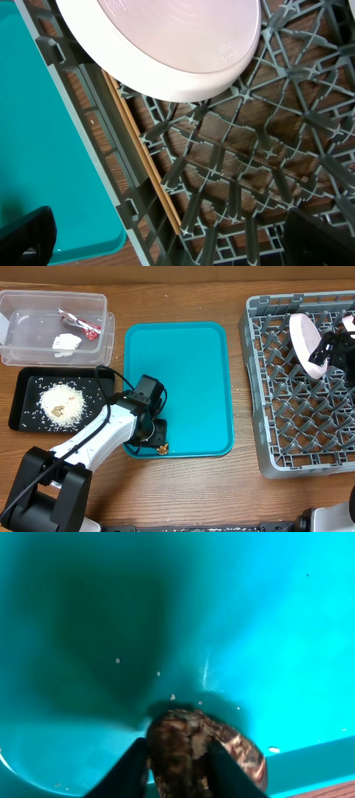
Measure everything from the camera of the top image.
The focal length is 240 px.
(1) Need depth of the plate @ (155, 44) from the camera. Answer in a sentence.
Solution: The plate @ (155, 44) sits about 16.1 cm away.
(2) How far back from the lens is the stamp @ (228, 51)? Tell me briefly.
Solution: Estimated at 19.2 cm.
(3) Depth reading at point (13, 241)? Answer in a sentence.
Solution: The depth is 6.9 cm.
